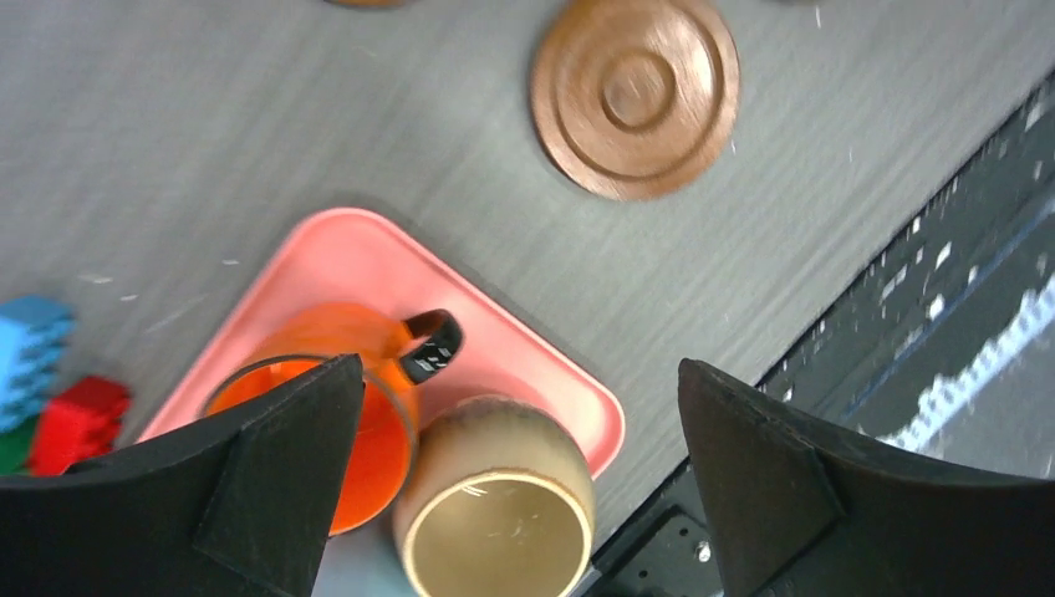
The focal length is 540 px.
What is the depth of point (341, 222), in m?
0.278
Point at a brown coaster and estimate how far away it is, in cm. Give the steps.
Pixel: (635, 80)
Edge pixels: (531, 100), (737, 100)
Span in the image = 737 - 531 = 206 px
Actual span ≈ 10.8 cm
Distance = focal length × actual span / span in the image = 540 × 10.8 / 206 = 28.3 cm
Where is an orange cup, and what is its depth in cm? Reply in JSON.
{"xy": [339, 328], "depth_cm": 24.9}
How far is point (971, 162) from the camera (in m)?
0.318
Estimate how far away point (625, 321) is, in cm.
31.8
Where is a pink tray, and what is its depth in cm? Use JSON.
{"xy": [350, 260], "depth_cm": 28.6}
